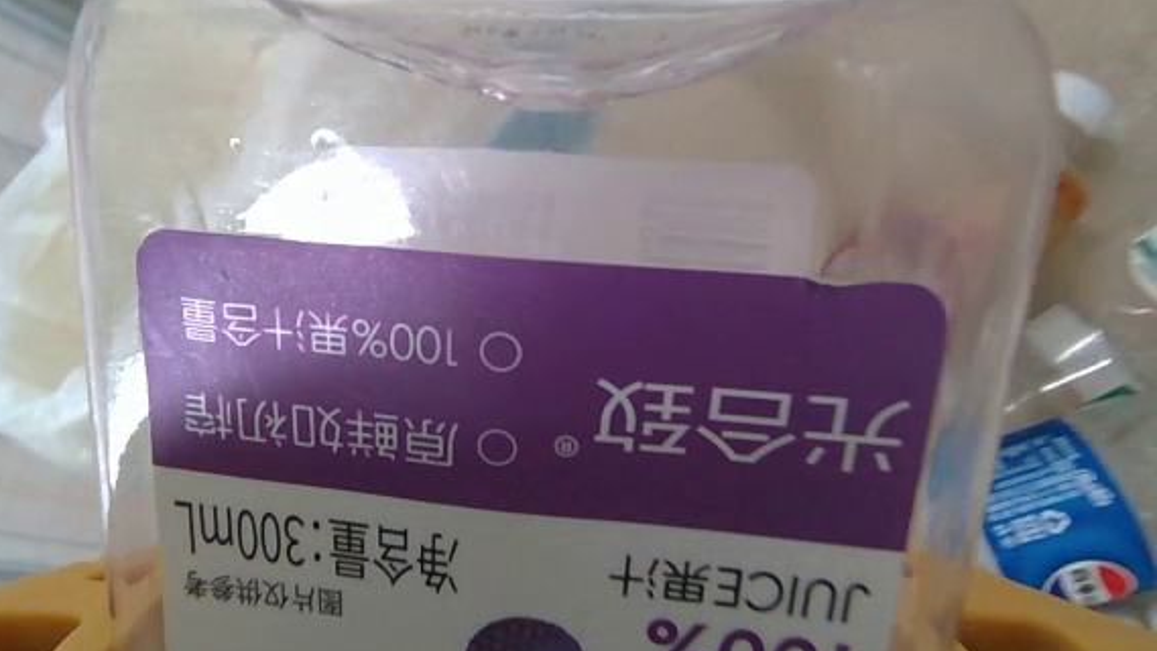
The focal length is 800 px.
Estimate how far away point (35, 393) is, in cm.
24.5
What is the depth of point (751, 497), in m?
0.054
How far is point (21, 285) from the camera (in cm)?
31.9
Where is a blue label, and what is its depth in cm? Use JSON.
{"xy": [1064, 534], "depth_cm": 24.6}
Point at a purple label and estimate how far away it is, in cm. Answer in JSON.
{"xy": [757, 405], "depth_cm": 5.3}
